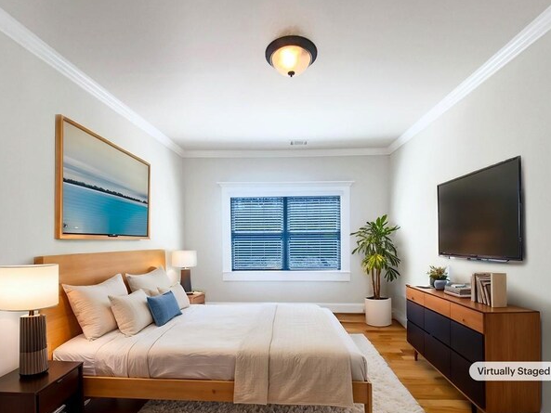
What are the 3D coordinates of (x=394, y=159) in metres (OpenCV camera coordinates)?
(1.88, -0.75, 5.50)

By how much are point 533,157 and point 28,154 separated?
11.4ft

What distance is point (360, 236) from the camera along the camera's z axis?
554 cm

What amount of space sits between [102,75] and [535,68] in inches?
131

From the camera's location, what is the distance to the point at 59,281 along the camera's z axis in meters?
2.69

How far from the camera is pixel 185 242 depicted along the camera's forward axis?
19.1ft

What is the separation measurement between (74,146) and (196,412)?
92.3 inches

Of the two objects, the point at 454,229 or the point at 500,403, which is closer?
the point at 500,403

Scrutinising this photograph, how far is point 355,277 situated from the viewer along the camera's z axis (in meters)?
5.68

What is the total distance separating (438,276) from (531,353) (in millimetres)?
1203

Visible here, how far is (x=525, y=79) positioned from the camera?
2471 millimetres

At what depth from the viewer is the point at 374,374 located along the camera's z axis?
3265 mm

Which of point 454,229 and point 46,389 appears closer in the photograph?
point 46,389

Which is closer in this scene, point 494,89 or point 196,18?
point 196,18

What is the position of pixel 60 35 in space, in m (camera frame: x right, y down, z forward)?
(-1.47, -1.17, 2.42)

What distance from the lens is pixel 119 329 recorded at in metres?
2.86

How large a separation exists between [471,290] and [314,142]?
10.6ft

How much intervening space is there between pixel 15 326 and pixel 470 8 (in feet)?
11.6

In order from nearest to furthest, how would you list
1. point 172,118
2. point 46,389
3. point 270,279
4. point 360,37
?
point 46,389, point 360,37, point 172,118, point 270,279

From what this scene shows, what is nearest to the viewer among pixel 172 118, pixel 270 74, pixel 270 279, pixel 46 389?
pixel 46 389

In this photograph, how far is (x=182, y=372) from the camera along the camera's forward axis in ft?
8.15

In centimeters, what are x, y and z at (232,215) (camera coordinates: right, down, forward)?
(-73, 16, 597)

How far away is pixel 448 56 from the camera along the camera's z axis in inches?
107
